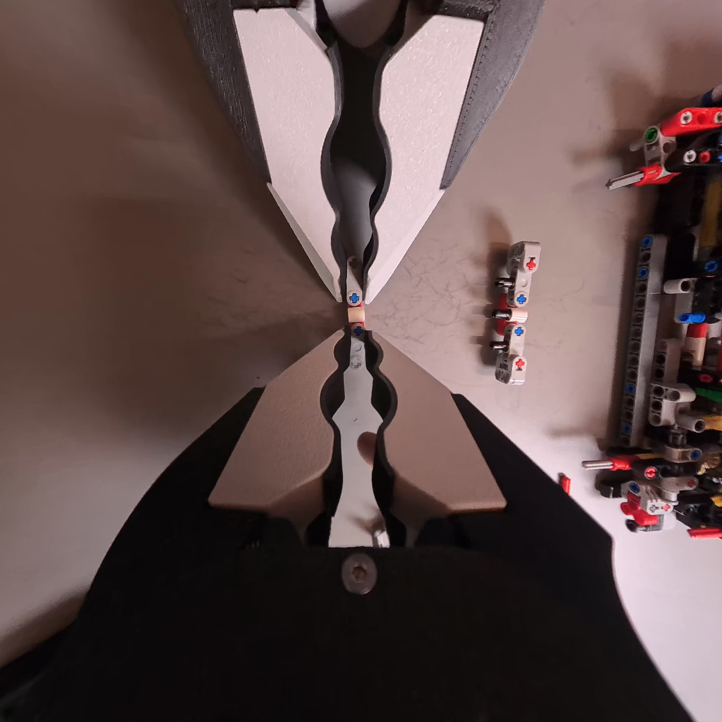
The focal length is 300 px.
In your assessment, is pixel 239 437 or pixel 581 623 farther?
pixel 239 437

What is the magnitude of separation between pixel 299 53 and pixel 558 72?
148 mm

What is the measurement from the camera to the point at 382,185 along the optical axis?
109 mm

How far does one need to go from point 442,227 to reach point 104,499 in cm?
23.8

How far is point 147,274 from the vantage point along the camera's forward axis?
0.154 m

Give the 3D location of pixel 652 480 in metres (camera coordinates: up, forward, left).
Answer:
(-0.067, 0.170, -0.163)

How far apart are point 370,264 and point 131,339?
130mm

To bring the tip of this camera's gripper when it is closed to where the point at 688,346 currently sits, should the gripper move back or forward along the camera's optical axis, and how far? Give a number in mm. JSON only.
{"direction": "forward", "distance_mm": 19}

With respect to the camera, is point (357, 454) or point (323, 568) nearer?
point (323, 568)

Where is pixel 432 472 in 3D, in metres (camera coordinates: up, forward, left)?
(-0.026, 0.070, -0.017)

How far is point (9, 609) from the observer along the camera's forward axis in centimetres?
17.5

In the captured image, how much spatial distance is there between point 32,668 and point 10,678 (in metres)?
0.015

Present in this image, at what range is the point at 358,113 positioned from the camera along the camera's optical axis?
5.85 inches

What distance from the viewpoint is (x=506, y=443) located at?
0.255 ft

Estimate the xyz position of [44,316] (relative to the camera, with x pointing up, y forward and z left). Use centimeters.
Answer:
(2.2, 15.3, 16.0)

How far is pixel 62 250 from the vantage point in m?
0.149

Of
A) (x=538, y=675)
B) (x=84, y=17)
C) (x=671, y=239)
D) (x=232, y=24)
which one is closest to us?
(x=538, y=675)

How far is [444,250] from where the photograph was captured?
6.39 inches

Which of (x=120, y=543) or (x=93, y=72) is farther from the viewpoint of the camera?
(x=93, y=72)

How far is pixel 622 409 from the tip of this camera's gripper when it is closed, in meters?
0.162

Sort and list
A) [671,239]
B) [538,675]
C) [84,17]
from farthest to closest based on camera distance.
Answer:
[671,239], [84,17], [538,675]

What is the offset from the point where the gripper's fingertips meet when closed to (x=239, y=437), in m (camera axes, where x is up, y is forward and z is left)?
(-0.034, -0.074, 0.032)

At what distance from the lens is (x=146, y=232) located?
0.494ft

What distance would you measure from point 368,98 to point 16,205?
0.176 metres

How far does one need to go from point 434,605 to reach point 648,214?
0.224m

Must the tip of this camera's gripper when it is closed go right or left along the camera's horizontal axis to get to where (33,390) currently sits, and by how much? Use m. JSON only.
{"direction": "left", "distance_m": 0.171}

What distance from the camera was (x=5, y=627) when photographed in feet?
0.579
